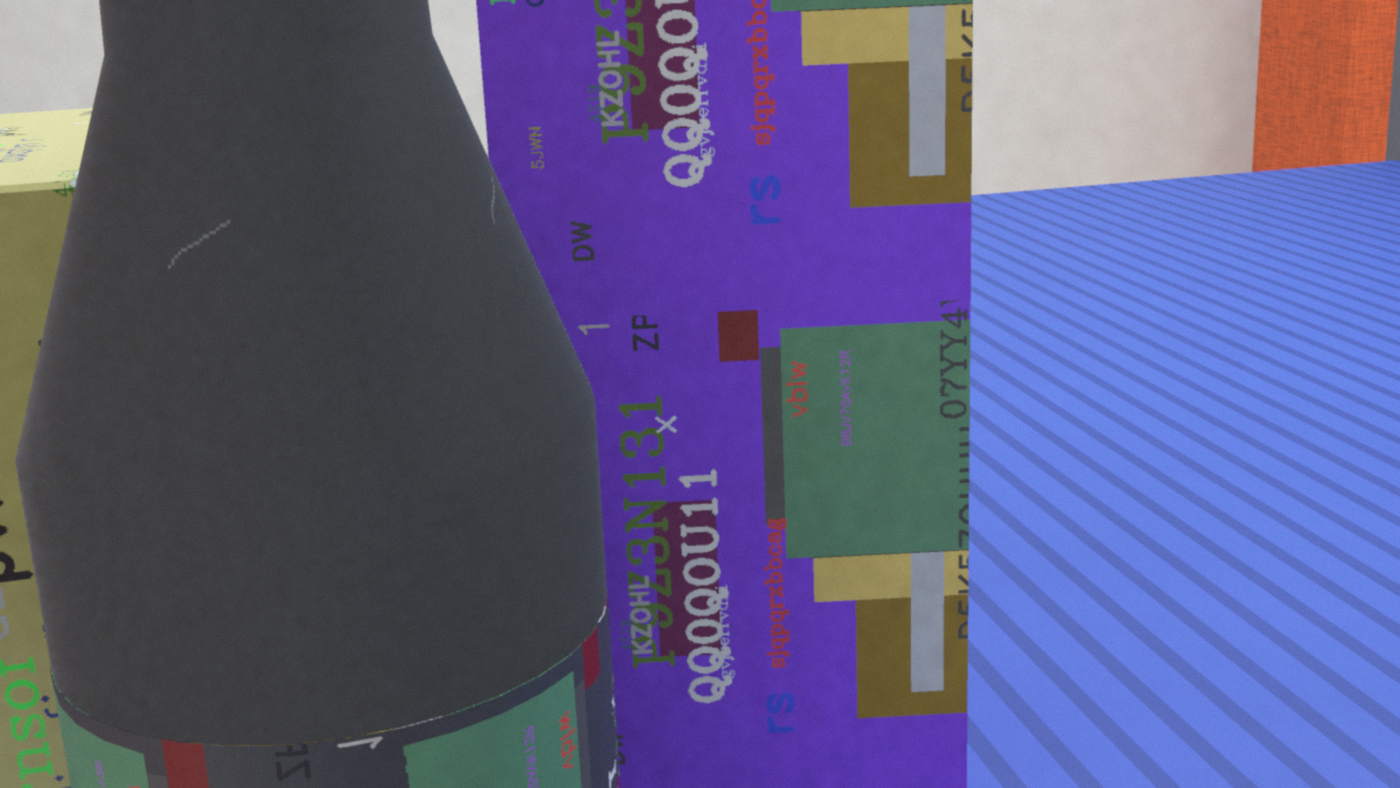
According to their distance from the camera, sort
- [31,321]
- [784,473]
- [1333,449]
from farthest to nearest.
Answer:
[1333,449], [784,473], [31,321]

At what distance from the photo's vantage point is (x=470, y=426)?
149 mm

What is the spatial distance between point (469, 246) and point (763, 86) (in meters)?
0.063

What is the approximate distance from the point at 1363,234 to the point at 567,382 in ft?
2.755

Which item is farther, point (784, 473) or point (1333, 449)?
point (1333, 449)

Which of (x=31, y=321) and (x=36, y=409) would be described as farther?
(x=31, y=321)

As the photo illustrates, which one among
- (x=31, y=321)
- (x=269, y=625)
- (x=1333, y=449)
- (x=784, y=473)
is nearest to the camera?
(x=269, y=625)

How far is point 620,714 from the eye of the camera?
22.8 cm

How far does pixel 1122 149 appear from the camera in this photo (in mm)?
2795

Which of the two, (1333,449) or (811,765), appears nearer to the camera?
(811,765)

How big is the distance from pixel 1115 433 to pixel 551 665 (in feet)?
1.489

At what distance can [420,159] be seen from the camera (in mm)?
151

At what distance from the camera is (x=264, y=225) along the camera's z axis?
0.470ft

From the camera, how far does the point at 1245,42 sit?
277.6 centimetres

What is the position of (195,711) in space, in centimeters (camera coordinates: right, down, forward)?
(-4.7, 3.0, 14.8)

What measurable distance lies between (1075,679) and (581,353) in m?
0.231

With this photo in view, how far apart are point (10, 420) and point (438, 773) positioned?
0.264ft

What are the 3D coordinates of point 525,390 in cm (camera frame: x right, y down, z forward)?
(-1.7, 0.0, 15.6)

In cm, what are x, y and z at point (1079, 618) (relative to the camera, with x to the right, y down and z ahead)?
(10.4, 6.1, 43.4)

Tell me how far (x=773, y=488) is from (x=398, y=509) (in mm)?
83

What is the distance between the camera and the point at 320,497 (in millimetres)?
143

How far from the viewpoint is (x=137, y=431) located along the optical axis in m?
0.144

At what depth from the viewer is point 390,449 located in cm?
14.5
